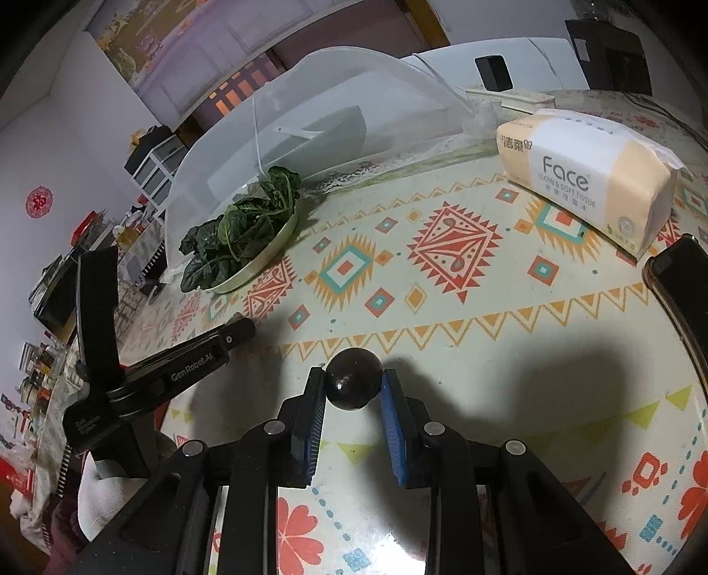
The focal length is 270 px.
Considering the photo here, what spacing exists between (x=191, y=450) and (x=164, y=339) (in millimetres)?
376

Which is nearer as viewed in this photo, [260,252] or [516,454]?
[516,454]

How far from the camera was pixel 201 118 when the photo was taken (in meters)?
1.208

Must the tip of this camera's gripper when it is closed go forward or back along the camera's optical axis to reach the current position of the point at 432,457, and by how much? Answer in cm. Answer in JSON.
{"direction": "back", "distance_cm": 6.0}

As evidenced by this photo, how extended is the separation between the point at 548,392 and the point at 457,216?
0.503 ft

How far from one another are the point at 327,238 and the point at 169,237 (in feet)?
1.444

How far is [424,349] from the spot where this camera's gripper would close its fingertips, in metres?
0.046

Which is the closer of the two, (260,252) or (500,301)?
(500,301)

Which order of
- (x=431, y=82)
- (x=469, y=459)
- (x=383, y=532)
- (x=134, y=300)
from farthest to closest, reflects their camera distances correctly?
(x=134, y=300), (x=431, y=82), (x=383, y=532), (x=469, y=459)

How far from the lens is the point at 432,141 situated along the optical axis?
24.2 cm

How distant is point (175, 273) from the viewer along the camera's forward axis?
1.640 ft

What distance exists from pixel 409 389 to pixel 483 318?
0.057 metres

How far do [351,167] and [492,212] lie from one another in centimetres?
19.0

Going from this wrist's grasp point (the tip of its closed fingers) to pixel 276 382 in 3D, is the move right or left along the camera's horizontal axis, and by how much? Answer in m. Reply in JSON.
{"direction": "left", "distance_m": 0.054}

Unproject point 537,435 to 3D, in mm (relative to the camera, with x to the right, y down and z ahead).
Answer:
(84, 58, 90)

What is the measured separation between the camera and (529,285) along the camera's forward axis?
13.5 cm

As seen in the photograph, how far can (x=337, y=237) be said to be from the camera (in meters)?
0.264

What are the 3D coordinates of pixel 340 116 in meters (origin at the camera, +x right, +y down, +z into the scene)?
(-0.012, -0.248, 0.294)

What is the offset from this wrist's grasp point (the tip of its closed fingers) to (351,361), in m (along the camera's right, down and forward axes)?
(-0.001, -0.012, -0.011)

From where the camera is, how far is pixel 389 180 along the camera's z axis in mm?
291

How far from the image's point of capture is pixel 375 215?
0.258 metres

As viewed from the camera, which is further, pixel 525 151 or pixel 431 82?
pixel 431 82

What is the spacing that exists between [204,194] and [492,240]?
1.693 ft

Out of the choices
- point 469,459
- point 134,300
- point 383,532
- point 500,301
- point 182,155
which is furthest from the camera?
point 182,155

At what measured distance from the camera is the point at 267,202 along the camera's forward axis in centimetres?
29.2

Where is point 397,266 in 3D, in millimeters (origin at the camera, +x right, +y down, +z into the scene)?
(35, -29, 199)

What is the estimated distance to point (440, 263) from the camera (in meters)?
0.179
